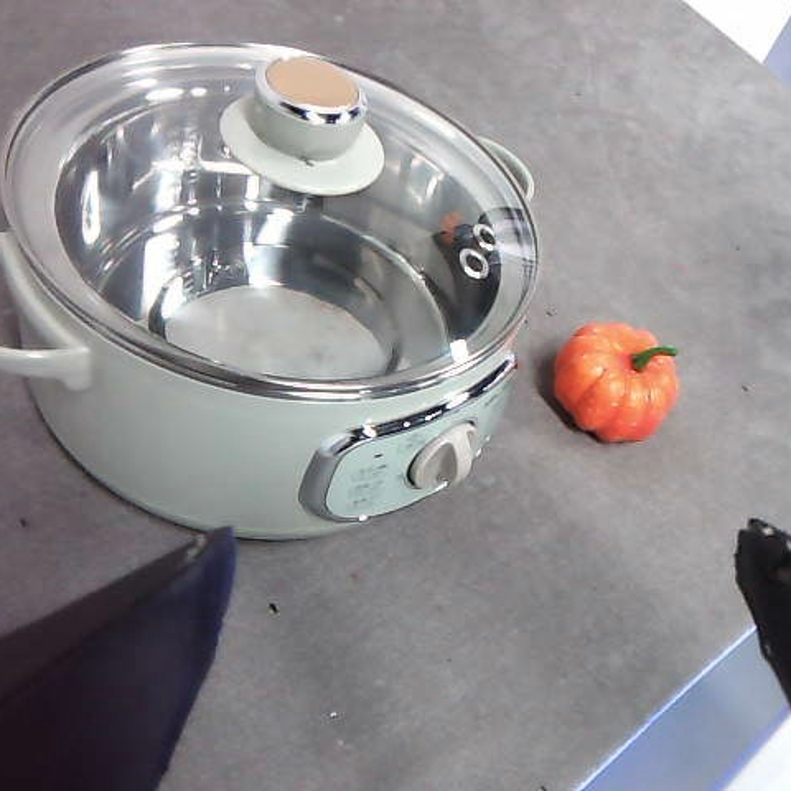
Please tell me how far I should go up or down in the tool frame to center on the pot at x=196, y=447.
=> 56 millimeters down
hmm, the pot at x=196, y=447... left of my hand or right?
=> Left
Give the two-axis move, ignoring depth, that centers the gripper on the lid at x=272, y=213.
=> 132 millimeters left / 17 millimeters up
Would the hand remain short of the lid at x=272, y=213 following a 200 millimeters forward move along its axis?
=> Yes
